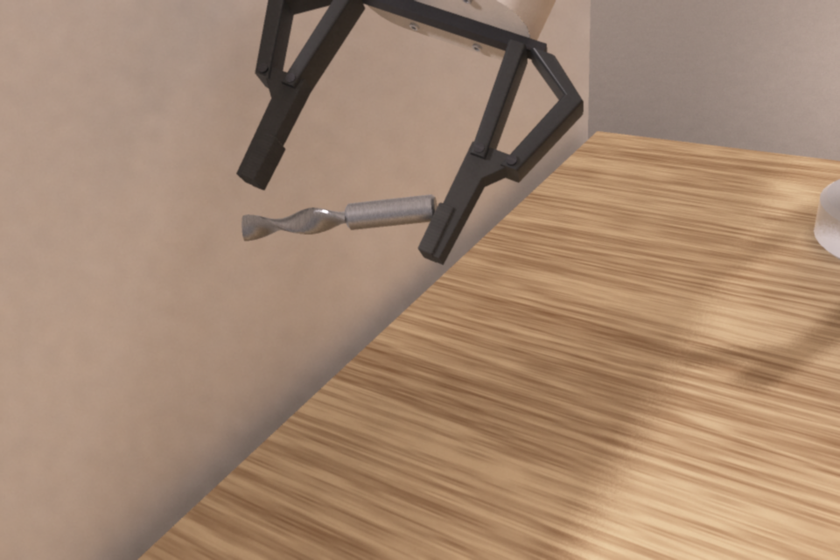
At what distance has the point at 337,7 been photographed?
0.373m

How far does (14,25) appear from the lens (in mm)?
310

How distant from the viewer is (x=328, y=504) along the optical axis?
42.5 centimetres

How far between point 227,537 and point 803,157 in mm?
607

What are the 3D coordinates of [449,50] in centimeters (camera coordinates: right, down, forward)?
(2.1, -16.6, 58.5)

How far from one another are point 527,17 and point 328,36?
92 mm

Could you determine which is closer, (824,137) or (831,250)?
(831,250)

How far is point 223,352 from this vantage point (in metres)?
0.448

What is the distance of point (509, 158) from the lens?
0.339 metres

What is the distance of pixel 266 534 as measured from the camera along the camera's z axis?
1.349 feet

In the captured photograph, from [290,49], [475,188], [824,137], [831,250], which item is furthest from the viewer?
[824,137]

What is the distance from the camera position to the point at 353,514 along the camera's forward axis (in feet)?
1.371

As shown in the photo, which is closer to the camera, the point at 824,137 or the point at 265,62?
the point at 265,62

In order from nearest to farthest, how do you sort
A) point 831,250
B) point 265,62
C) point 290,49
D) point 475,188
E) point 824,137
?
point 475,188
point 265,62
point 290,49
point 831,250
point 824,137

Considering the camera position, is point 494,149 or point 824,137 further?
point 824,137

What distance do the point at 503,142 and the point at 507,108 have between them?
340mm

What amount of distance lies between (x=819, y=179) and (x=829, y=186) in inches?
3.85

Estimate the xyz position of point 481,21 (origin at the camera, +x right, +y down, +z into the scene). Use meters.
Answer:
(0.028, -0.116, 0.363)

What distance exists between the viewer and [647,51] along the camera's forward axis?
3.455m

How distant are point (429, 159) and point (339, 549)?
0.298 m

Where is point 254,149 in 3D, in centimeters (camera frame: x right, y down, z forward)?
(-7.5, -5.9, 36.5)

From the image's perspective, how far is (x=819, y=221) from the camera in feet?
1.966

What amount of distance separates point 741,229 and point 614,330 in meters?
0.176
